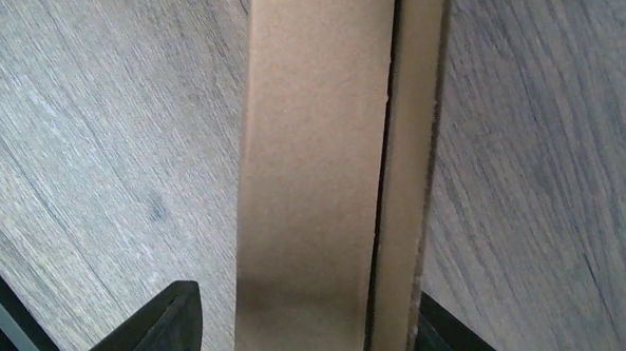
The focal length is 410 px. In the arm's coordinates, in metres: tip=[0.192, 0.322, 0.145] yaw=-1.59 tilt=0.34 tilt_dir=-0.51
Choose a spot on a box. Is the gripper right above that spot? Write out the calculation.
Box: at (347, 34)
Going straight down, the gripper lands at: (293, 304)
Offset right in the picture ≈ 0.008 m
Offset up in the picture ≈ 0.058 m
Picture right, in the arm's axes = (cos(yaw), sin(yaw)) = (cos(-1.59), sin(-1.59)) = (-0.019, -1.000)
Picture up, in the arm's axes = (-sin(yaw), cos(yaw)) = (1.000, -0.019)
Move = offset right * picture right + offset up * picture up = 0.008 * (-0.019, -1.000) + 0.058 * (1.000, -0.019) = (0.058, -0.009) m
Target = tip + move = (0.192, 0.322) + (0.058, -0.009) = (0.250, 0.313) m
Length of the move = sqrt(0.058^2 + (-0.009)^2) = 0.059 m
Lined up (within 0.02 m)? 0.059 >= 0.02, so no
